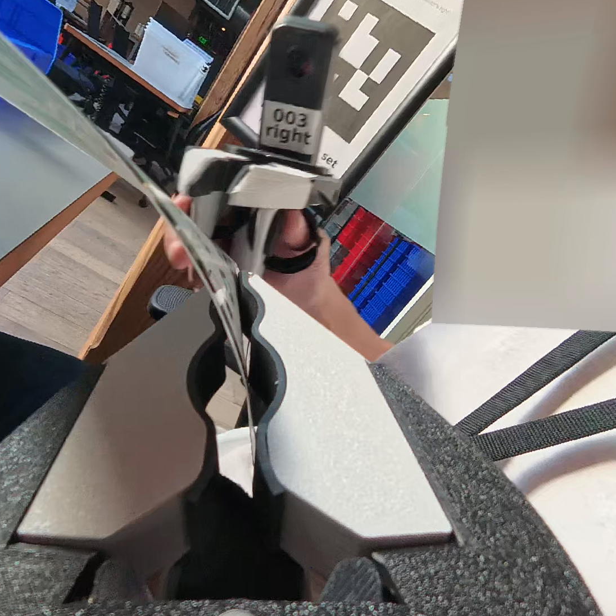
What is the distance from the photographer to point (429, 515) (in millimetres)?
69

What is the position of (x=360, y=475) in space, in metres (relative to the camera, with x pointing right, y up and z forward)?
(0.008, -0.027, 0.074)

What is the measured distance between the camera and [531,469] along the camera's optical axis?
20.0cm

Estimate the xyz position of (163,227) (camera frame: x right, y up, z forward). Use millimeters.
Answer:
(-297, 162, 891)

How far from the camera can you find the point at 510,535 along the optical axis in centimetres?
6.8

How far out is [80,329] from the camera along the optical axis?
4.854 ft

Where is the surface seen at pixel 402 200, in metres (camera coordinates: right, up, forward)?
(0.623, 0.734, 3.298)

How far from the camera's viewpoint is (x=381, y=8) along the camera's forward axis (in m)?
0.598

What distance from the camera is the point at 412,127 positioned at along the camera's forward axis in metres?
3.467

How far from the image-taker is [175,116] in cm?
292.9

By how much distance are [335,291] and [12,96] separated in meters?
0.273

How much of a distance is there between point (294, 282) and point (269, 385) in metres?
0.186

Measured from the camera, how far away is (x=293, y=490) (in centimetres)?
7.0

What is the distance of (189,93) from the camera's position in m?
4.077
